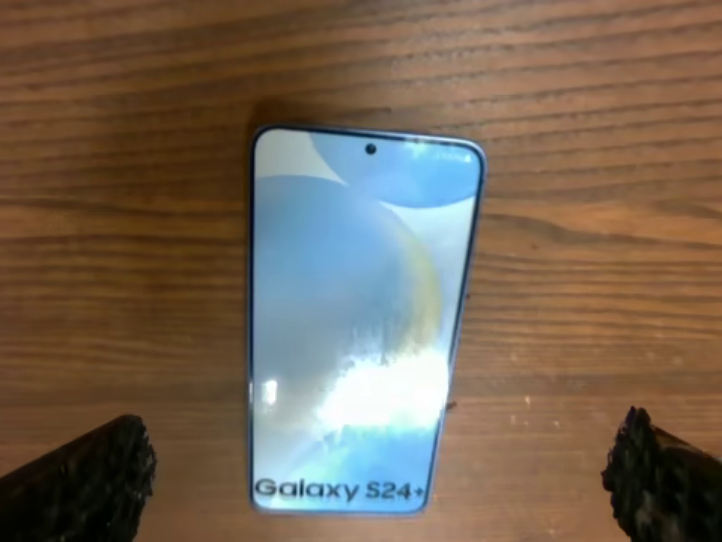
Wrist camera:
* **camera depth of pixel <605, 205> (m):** 0.168
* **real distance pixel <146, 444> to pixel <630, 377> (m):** 0.182
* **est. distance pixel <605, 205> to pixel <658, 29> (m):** 0.057
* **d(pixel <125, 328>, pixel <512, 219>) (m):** 0.144
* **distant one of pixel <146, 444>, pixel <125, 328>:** pixel <125, 328>
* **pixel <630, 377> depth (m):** 0.195
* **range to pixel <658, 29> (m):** 0.148
